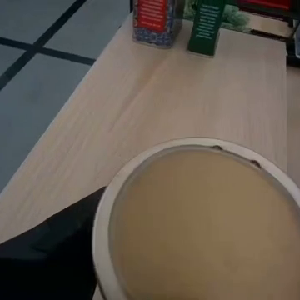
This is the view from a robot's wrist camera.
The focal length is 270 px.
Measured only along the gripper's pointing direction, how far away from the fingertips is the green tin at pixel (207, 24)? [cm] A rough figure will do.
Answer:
Approximately 21 cm
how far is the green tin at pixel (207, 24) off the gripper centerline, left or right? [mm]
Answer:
Right by 29 mm
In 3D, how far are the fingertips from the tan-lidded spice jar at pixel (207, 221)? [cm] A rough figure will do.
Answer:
Approximately 3 cm
